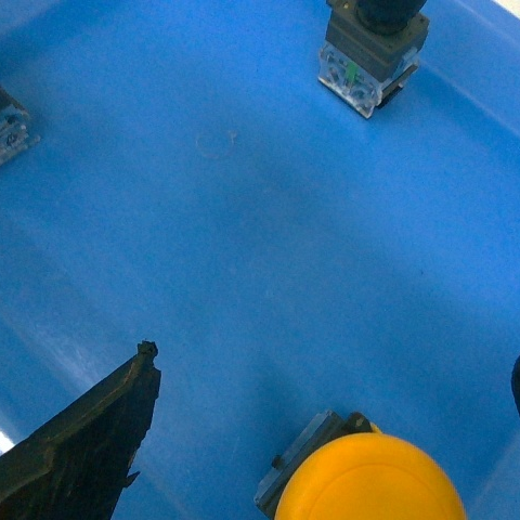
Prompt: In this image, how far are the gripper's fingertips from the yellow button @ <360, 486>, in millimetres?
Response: 26 millimetres

